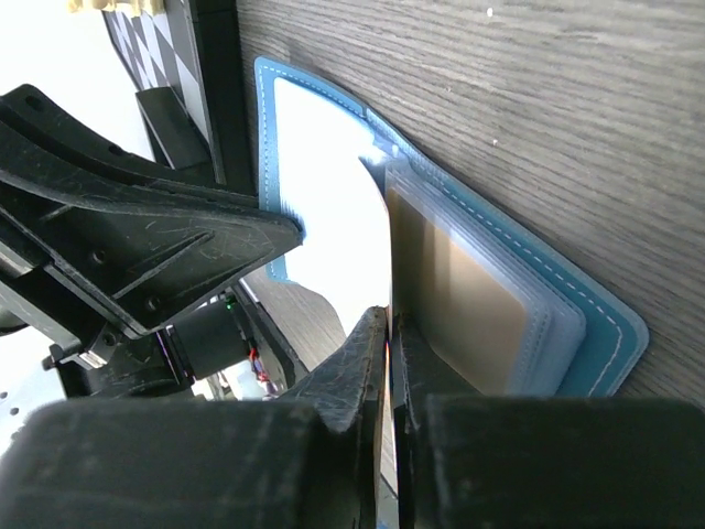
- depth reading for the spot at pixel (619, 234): 8.3 cm
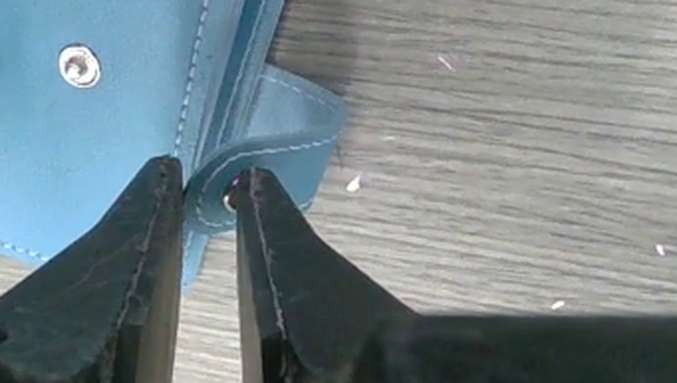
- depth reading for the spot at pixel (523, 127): 17.1 cm
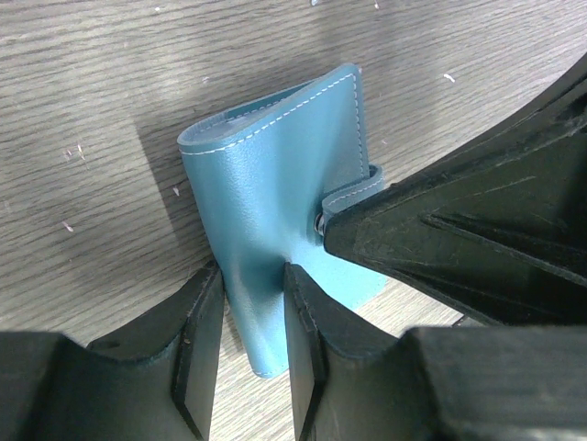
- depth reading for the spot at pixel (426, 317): 26.7 cm
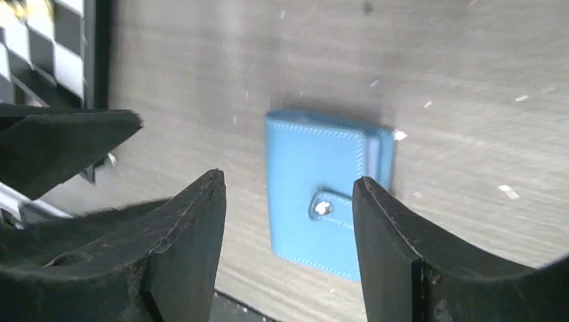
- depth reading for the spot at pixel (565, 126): 19.4 cm
